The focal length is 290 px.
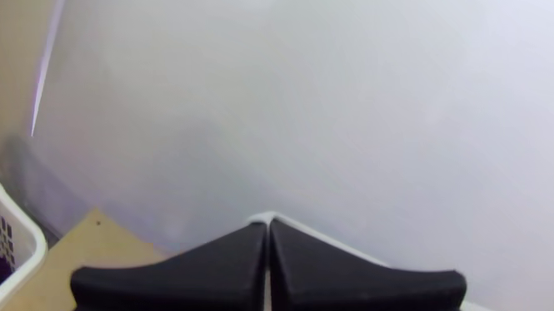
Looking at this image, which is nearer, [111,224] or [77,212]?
[111,224]

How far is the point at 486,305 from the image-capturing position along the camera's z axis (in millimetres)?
532

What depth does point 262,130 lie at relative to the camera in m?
0.481

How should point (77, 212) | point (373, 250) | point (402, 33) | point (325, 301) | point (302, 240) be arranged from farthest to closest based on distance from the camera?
point (77, 212), point (373, 250), point (402, 33), point (302, 240), point (325, 301)

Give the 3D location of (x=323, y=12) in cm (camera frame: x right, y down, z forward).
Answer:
(7.3, -21.8, 39.7)

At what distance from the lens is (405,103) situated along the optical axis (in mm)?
423

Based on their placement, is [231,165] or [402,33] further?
[231,165]

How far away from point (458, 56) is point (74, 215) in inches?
36.94

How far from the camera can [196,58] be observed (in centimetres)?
45.5

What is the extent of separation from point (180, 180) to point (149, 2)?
1.147 feet

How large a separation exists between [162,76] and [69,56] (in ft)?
0.890

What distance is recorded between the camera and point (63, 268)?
1.031ft

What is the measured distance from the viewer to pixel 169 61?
465 mm

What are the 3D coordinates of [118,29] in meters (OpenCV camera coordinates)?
(-0.305, -0.245, 0.457)

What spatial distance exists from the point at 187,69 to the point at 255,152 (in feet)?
0.620

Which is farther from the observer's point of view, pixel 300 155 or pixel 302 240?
pixel 300 155

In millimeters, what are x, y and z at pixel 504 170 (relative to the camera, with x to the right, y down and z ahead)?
(436, 29, 422)

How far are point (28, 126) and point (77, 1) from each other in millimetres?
394

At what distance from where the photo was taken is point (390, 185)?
0.474 m

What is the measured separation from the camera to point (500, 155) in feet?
1.364

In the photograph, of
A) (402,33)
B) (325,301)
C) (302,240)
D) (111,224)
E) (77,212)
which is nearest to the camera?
(325,301)

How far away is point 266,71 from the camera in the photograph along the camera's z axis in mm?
444

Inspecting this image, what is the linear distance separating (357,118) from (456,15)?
247 millimetres
